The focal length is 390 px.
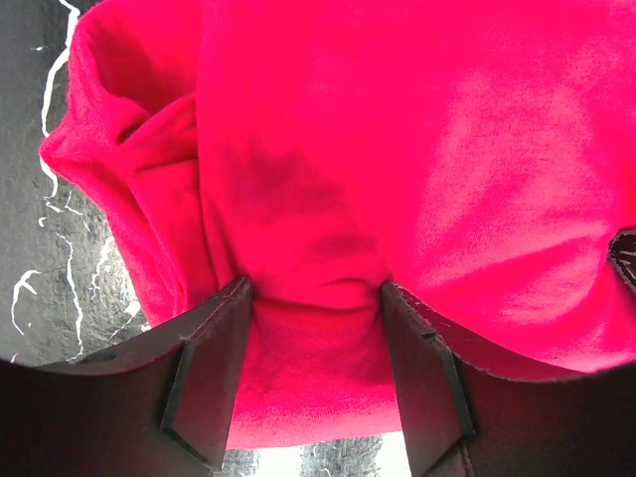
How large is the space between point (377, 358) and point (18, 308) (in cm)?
13.7

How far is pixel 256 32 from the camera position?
114 millimetres

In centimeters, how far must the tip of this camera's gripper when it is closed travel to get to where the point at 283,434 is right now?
5.8

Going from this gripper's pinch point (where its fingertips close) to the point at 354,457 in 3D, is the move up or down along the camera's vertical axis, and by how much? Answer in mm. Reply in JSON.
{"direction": "down", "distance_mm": 89}

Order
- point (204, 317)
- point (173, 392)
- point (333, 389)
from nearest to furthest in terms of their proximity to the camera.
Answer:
point (173, 392), point (204, 317), point (333, 389)

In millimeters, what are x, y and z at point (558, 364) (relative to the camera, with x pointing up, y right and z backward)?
(-50, 98, -156)

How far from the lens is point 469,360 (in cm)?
7.6

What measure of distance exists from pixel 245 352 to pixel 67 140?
3.51 inches

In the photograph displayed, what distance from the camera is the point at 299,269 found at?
5.32 inches

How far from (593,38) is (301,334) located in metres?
0.144

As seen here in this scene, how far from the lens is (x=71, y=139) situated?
11.5 centimetres

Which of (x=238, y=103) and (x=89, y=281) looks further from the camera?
(x=89, y=281)

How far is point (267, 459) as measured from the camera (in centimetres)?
18.4

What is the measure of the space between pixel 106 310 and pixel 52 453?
0.117m

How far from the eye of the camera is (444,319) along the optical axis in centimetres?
10.4

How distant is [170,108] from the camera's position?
11.6 centimetres

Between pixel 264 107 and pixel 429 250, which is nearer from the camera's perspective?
pixel 264 107

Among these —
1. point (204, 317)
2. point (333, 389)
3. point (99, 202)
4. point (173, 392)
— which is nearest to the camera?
point (173, 392)

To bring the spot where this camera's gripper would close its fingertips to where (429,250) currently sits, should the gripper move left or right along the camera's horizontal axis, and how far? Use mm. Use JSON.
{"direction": "right", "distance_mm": 42}

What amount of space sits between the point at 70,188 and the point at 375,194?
107mm

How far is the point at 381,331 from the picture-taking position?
0.145 m

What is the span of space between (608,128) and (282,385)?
0.497 feet

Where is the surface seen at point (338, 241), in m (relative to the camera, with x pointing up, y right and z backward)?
(0.000, 0.007, -0.135)

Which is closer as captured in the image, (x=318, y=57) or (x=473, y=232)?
(x=318, y=57)

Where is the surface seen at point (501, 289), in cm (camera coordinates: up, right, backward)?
(-1.8, 7.0, -14.9)

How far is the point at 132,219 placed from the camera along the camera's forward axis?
0.124 metres

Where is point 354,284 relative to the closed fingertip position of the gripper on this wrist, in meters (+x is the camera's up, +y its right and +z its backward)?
(0.004, 0.014, 0.009)
